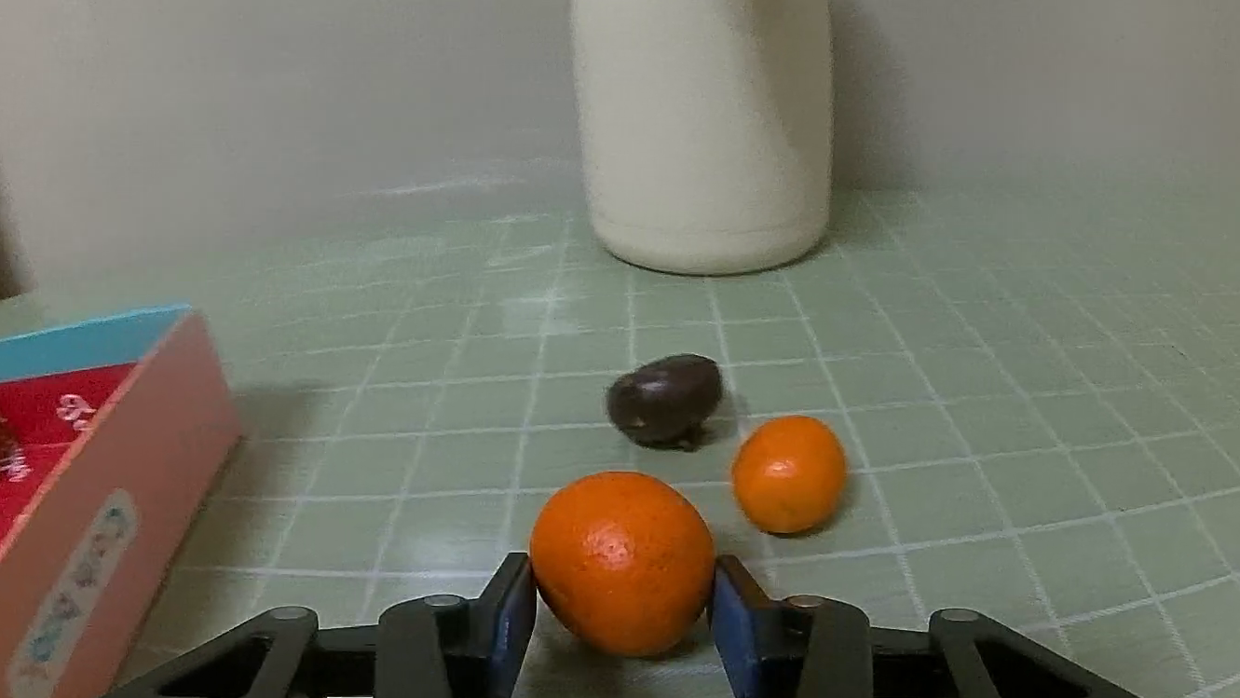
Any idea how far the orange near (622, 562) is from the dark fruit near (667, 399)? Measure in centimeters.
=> 9.4 cm
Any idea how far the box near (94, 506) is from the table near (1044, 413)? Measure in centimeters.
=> 30.7 cm
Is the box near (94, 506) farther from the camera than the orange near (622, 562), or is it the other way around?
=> the box
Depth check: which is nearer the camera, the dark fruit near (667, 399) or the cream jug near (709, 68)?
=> the dark fruit
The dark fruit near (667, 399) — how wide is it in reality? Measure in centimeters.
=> 3.6 cm
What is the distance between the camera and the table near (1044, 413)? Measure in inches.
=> 8.6 in
